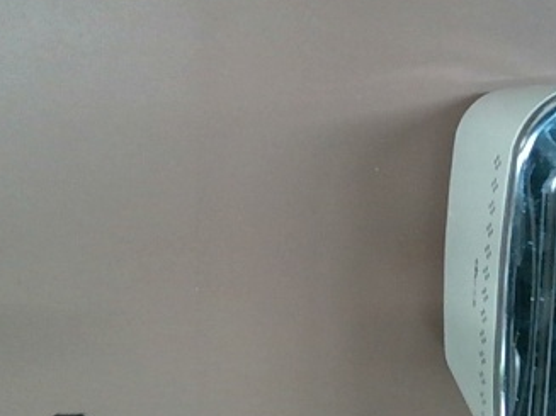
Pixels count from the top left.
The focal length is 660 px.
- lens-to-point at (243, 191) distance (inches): 20.8
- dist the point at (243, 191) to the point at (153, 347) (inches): 6.0
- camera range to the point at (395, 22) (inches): 19.7
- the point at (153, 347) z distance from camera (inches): 21.9
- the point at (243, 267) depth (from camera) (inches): 21.3
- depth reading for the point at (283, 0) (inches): 19.8
